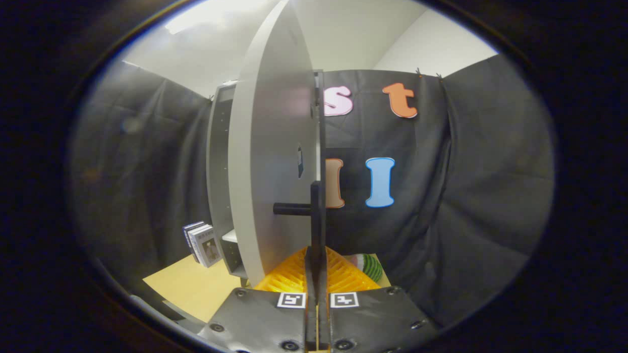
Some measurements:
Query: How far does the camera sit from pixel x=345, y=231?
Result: Approximately 0.907 m
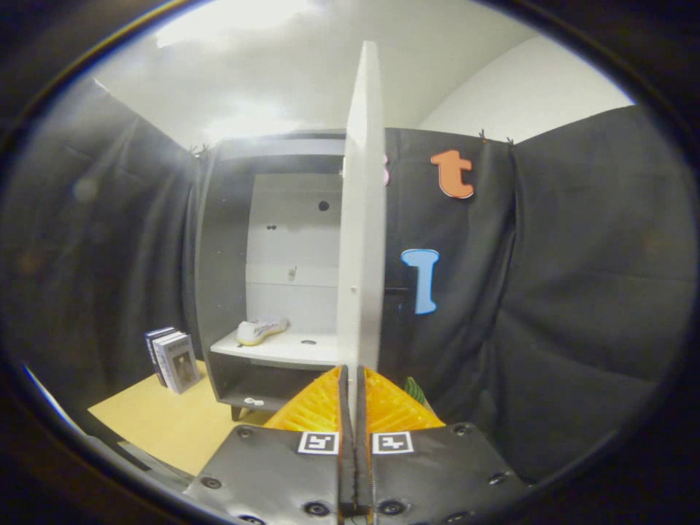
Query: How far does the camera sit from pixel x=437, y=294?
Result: Approximately 0.940 m
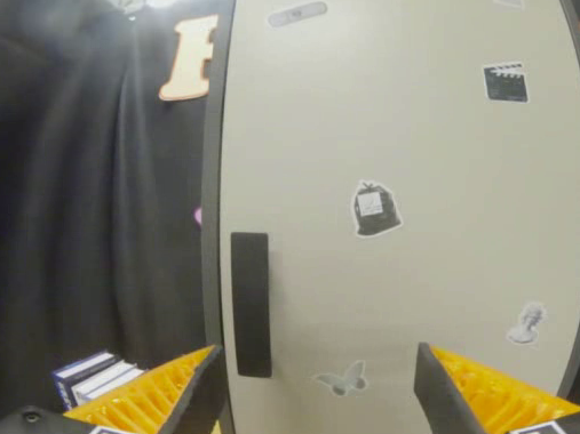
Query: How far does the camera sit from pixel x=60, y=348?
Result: Approximately 0.786 m
